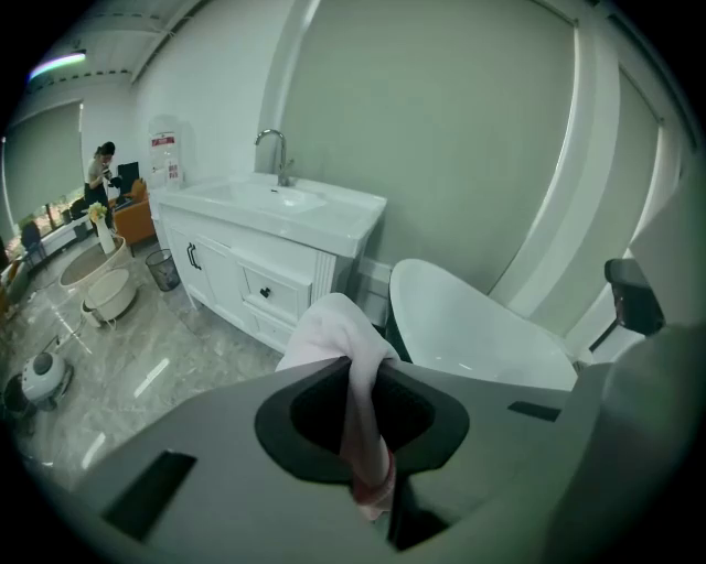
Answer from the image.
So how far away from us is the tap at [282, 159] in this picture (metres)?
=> 0.661
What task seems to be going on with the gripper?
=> Handling a pale cloth, perhaps for cleaning
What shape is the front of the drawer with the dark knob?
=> Rectangular
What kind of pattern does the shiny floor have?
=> A grey marbled pattern
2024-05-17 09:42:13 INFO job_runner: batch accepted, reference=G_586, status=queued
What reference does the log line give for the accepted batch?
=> The batch reference is G_586.
